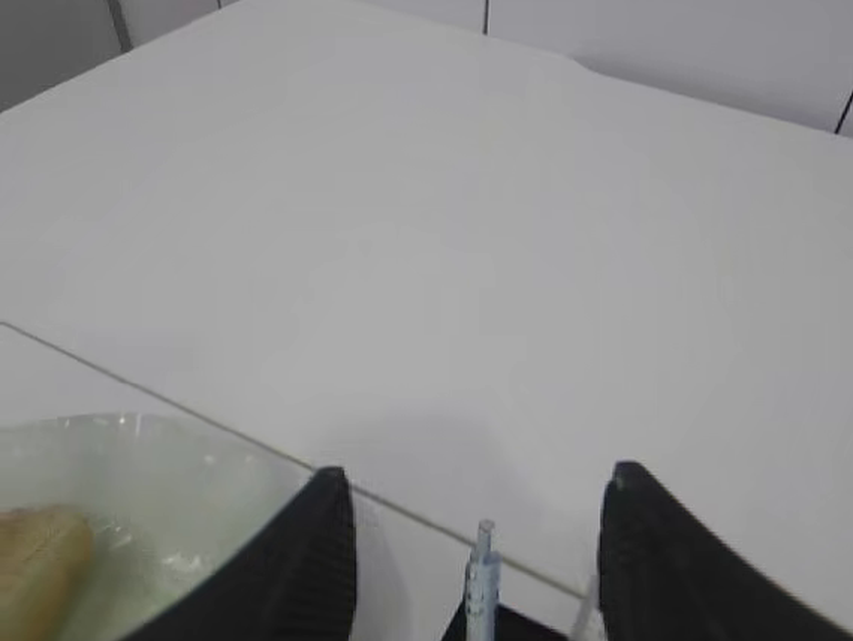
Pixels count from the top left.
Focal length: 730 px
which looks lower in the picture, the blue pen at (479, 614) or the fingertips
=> The blue pen at (479, 614)
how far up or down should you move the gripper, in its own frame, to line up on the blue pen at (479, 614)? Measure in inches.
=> Down 4.5 in
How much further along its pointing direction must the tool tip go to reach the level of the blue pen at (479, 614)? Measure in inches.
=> 3.3 in
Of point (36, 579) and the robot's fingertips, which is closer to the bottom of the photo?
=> Point (36, 579)
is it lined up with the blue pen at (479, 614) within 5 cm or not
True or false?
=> False
